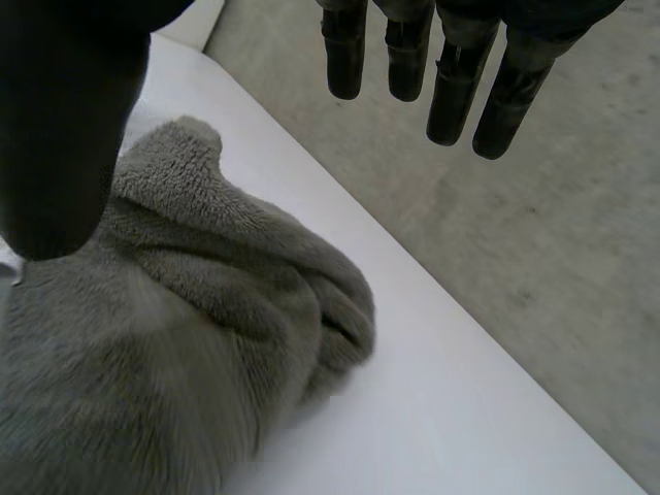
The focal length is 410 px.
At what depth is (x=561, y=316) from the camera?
1.773ft

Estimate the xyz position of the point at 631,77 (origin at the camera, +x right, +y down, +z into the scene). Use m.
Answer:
(0.364, -0.198, 0.480)

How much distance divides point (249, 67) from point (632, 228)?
70.0 centimetres

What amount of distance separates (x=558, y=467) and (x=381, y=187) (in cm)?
44.1

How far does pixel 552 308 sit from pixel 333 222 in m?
0.319

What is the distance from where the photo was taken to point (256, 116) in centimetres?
72.8

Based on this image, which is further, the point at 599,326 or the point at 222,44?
the point at 222,44

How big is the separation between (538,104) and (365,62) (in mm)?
278

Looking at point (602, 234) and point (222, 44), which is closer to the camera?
point (602, 234)

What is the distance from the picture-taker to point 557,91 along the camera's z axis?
0.523 m

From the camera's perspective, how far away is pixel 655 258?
48.1 cm

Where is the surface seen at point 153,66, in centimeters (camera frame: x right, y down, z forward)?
(-26.3, -27.0, 61.3)

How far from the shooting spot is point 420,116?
62.5 centimetres

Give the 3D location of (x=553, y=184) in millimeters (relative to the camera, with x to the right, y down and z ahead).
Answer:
(300, -79, 533)

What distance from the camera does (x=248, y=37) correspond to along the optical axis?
31.61 inches

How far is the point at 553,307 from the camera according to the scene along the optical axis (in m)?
0.545

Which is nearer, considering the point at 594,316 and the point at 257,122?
the point at 594,316

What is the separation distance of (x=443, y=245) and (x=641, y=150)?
0.881 feet

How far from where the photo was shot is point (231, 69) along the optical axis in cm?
83.4

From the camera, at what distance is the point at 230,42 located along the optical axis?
83.1 cm

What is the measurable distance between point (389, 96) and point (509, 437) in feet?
1.654
